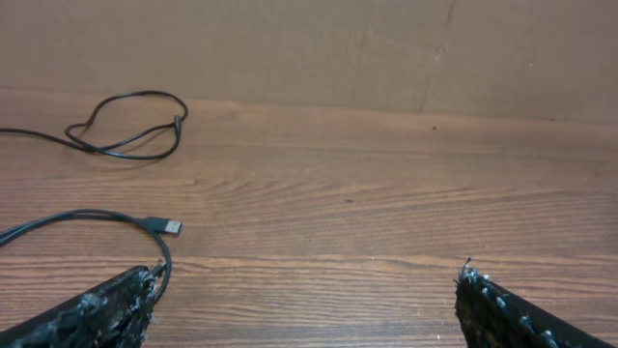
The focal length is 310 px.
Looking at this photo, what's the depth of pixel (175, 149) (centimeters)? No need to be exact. Roughly 44 centimeters.
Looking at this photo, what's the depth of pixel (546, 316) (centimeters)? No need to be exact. Roughly 7 centimeters.
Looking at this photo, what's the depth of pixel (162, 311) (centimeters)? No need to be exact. Roughly 25 centimeters.
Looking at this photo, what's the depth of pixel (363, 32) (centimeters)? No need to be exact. Roughly 56 centimeters.
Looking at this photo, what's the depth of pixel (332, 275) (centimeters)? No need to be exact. Roughly 30 centimeters.
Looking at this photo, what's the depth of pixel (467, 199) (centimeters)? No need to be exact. Roughly 41 centimeters.
